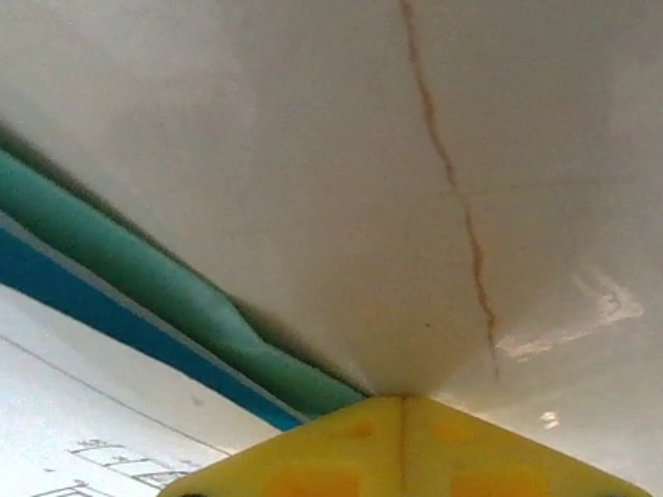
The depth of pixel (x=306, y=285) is 3 inches.
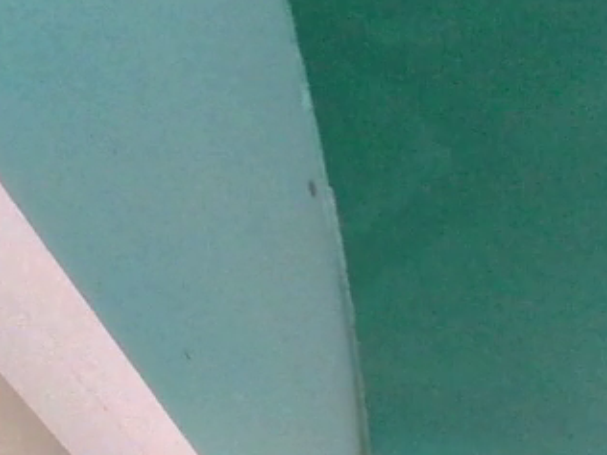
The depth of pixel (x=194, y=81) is 7 inches.
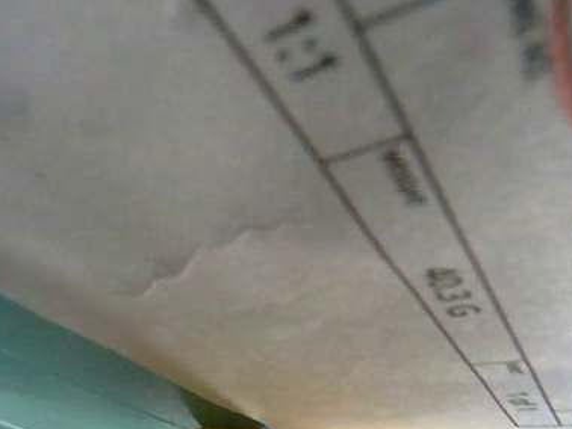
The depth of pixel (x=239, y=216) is 2 inches.
